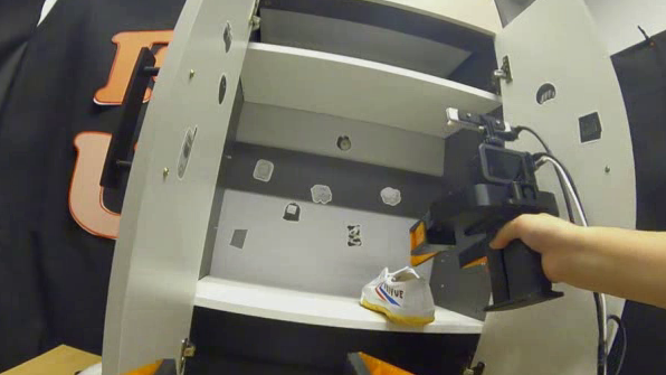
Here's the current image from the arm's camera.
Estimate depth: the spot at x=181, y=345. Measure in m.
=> 0.393 m
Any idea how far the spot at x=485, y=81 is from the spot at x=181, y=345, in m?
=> 0.728 m
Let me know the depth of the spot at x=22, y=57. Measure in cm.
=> 69.4 cm
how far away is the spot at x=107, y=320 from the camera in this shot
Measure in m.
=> 0.201 m
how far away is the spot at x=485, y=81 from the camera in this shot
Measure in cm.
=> 63.7 cm
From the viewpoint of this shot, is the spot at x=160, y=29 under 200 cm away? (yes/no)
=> Yes
